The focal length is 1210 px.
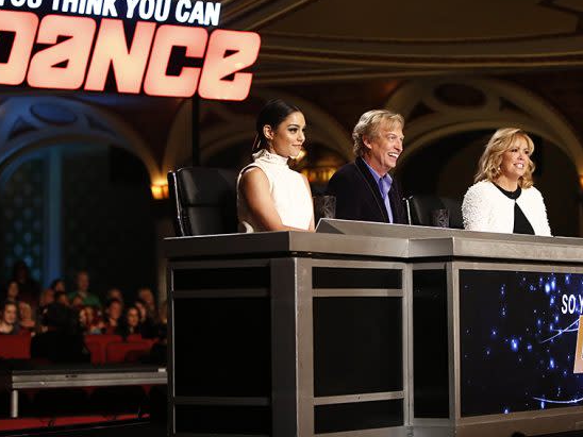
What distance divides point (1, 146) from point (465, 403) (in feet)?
41.5

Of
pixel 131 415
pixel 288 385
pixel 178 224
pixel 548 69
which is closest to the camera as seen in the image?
pixel 288 385

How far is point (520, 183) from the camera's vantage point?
483 cm

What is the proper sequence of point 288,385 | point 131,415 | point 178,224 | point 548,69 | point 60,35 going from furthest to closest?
point 548,69 → point 60,35 → point 131,415 → point 178,224 → point 288,385

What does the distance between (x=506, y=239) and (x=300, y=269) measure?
978 mm

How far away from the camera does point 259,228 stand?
12.9 ft

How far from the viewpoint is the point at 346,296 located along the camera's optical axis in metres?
3.69

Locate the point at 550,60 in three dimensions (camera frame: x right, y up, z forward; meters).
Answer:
(2.93, 1.79, 13.56)

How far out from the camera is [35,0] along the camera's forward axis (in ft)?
31.5

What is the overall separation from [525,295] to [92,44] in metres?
6.25

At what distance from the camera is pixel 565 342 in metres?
4.26

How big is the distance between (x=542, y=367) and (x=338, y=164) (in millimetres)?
11248

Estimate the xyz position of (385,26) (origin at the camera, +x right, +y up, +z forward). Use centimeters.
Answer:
(104, 212, 1325)

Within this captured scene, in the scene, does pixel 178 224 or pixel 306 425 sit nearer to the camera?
pixel 306 425

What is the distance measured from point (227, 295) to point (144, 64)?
6226 millimetres

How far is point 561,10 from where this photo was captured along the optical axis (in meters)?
12.7

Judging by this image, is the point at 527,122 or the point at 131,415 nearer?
the point at 131,415

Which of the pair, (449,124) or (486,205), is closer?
(486,205)

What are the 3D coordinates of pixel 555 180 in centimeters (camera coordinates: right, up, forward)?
(358, 52, 1627)

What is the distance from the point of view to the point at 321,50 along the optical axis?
44.7 feet

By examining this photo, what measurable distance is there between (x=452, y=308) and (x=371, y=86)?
35.6 ft

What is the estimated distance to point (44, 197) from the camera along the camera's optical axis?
705 inches

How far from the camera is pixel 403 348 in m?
3.84
